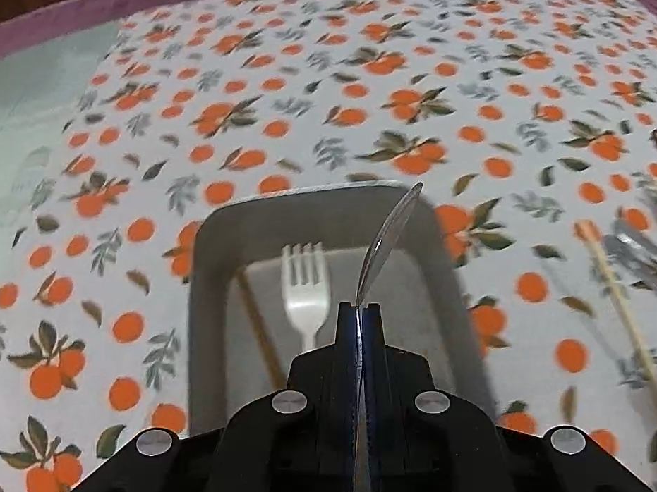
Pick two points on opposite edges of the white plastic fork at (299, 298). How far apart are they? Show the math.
True size ≈ 2.6 cm
Endpoints: (283, 300), (330, 295)
Apparent size = sqrt((330 - 283)^2 + (300 - 295)^2) = 47 px
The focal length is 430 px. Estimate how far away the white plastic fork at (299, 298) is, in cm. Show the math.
Depth = focal length * true size / apparent size = 430 * 2.6 / 47 = 23.8 cm
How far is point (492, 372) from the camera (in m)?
0.212
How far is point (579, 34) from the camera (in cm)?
47.8
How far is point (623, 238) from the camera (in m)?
0.268
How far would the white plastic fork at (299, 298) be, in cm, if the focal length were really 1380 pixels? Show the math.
Depth = focal length * true size / apparent size = 1380 * 2.6 / 47 = 76.3 cm
